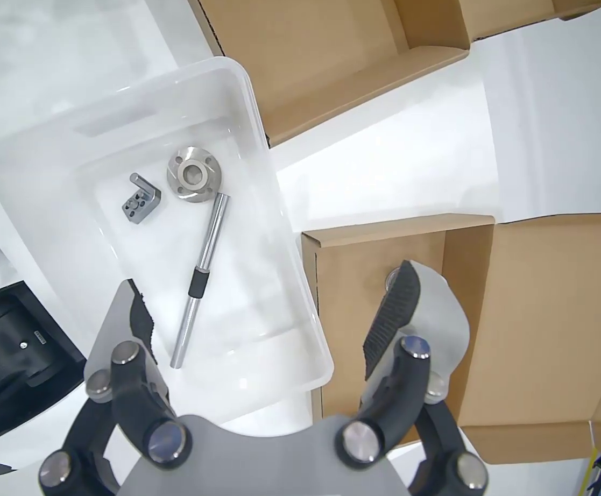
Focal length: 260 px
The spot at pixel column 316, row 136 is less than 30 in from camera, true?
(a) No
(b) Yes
b
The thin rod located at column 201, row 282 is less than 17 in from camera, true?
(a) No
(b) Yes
b
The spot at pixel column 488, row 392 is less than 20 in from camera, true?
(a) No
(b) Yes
b
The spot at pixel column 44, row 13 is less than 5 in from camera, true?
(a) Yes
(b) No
b
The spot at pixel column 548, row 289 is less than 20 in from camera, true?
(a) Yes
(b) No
a
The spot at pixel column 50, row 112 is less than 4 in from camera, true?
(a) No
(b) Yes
a
